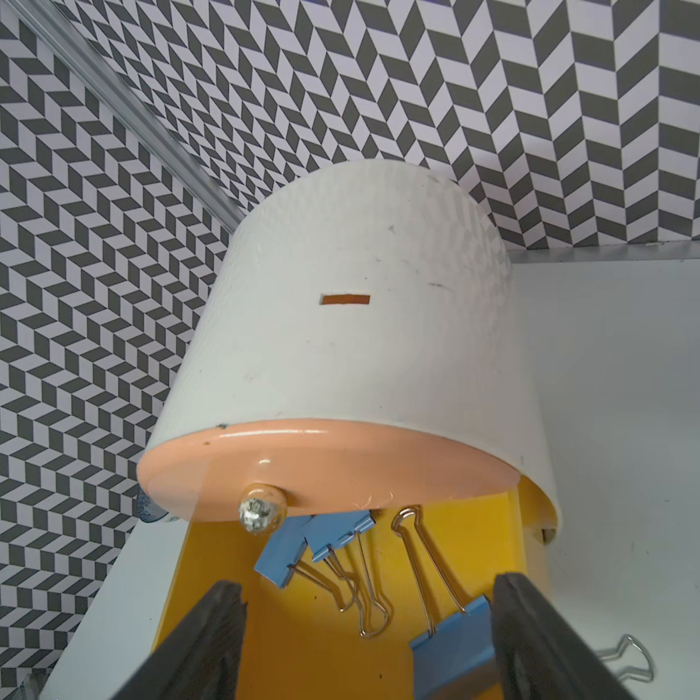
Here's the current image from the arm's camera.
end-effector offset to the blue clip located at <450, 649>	right by 5 centimetres, then down by 11 centimetres, then forward by 5 centimetres
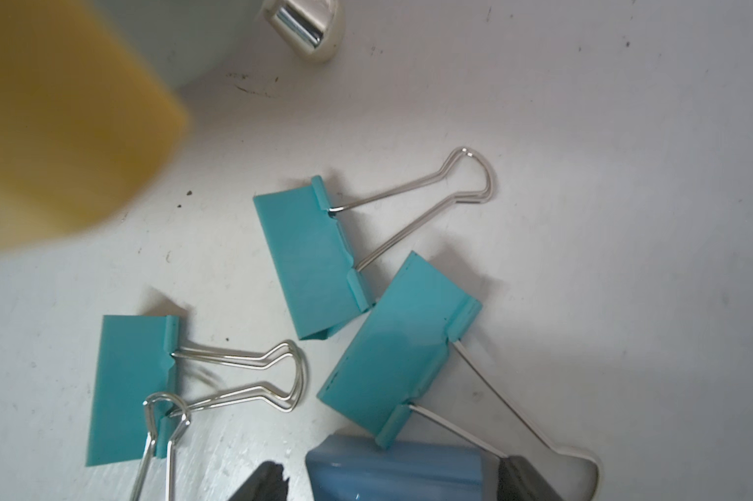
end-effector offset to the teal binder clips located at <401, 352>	right by 1 centimetre, then up by 3 centimetres, then forward by 2 centimetres
